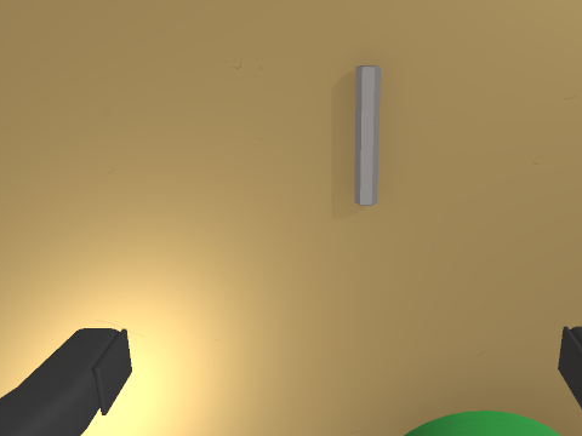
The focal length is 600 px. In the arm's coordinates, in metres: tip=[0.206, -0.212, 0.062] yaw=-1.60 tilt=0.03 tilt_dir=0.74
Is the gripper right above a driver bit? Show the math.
Driver bit: at (366, 135)
Going straight down, the gripper lands at: (353, 185)
Error right in the picture ≈ 0.004 m
Error up in the picture ≈ 0.022 m
Picture right, in the arm's axes = (cos(yaw), sin(yaw)) = (cos(-1.60), sin(-1.60)) = (-0.029, -1.000)
Picture up, in the arm's axes = (-sin(yaw), cos(yaw)) = (1.000, -0.029)
Move = error right × picture right + error up × picture up = 0.004 × (-0.029, -1.000) + 0.022 × (1.000, -0.029) = (0.022, -0.005) m
Target = tip + move = (0.206, -0.212) + (0.022, -0.005) = (0.228, -0.217) m
Distance to move = √(0.022² + (-0.005)²) = 0.023 m
Lined up (within 0.02 m)? 0.023 ≥ 0.02, so no
